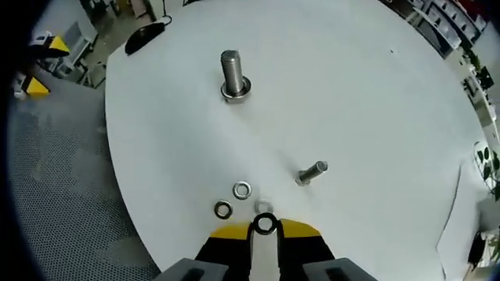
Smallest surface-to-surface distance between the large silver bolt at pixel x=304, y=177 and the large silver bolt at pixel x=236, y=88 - 100 mm
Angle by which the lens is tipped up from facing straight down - 21°
